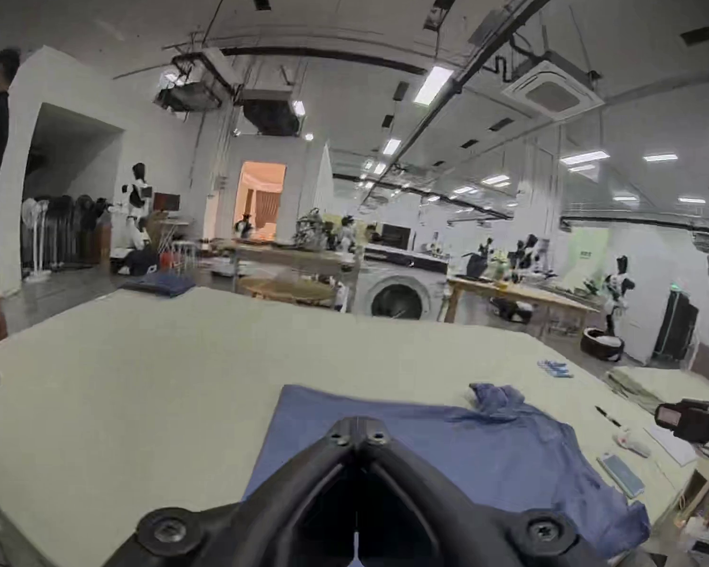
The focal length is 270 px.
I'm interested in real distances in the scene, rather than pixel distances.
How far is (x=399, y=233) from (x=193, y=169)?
6255 mm

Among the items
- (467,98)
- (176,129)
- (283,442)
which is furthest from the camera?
(467,98)

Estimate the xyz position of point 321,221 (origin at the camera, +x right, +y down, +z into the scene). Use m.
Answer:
(-0.238, -0.453, 1.939)

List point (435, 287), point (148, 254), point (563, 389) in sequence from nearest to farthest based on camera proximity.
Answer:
point (563, 389) < point (435, 287) < point (148, 254)

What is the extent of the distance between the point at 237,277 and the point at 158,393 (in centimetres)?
165.6

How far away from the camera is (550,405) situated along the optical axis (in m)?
0.601

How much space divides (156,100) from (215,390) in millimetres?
6762

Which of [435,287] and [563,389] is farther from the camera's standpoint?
[435,287]

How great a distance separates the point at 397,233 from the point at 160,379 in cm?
854.7

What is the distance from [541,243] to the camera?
6001mm

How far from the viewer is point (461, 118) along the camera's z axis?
7.145m

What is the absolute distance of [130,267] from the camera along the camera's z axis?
9.208 ft

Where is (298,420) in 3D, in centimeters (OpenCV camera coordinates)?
(-10.4, 25.2, 44.9)

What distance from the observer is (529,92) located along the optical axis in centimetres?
250.9

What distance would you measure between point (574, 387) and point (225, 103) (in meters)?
7.373

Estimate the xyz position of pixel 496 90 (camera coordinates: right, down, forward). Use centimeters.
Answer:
(351.3, -489.6, 507.0)

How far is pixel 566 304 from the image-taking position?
1.862 m

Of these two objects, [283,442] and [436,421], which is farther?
[436,421]

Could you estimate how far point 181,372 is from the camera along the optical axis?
49.5 cm

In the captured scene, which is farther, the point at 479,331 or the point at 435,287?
the point at 435,287

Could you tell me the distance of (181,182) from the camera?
521.0 cm

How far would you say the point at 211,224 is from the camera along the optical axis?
579.9 centimetres

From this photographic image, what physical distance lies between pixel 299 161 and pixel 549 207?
661.0cm
